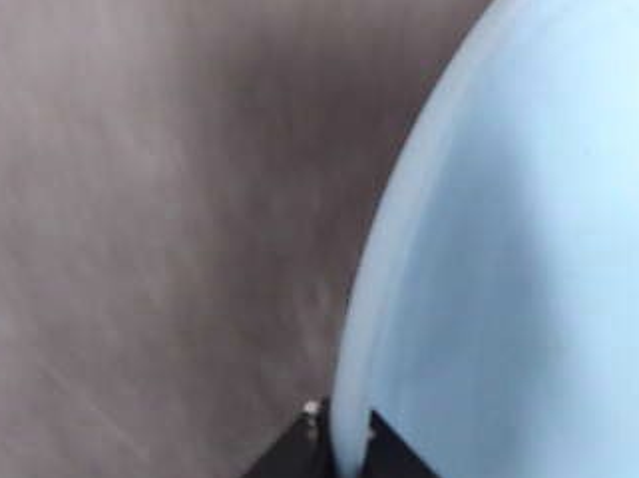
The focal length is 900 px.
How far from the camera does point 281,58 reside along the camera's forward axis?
11.62 inches

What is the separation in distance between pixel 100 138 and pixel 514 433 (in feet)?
0.598

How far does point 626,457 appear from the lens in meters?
0.169

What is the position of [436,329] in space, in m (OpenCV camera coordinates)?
(0.019, 0.015, 0.147)

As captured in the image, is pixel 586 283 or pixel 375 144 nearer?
pixel 586 283

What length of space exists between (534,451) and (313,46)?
6.85 inches

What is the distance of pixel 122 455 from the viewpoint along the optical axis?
25.9 cm

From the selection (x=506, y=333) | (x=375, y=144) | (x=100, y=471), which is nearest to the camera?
(x=506, y=333)

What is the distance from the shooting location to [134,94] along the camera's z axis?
0.295m

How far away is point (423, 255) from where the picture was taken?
0.472 feet

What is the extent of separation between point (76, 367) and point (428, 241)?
0.157 m

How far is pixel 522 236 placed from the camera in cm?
15.4

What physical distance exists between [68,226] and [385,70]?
0.111m

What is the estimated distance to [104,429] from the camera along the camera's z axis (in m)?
0.262

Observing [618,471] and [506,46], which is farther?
[618,471]

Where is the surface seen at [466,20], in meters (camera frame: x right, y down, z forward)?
(0.048, -0.071, 0.294)

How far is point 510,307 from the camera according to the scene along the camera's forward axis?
6.09 inches

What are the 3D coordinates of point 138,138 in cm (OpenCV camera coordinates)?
(-5.8, -3.2, 29.0)

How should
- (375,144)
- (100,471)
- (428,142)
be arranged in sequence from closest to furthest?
(428,142), (100,471), (375,144)

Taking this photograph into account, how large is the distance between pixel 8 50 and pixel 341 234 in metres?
0.128

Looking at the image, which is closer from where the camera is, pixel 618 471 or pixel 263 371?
pixel 618 471

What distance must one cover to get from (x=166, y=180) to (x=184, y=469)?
0.292 ft

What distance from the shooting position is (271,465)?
108mm
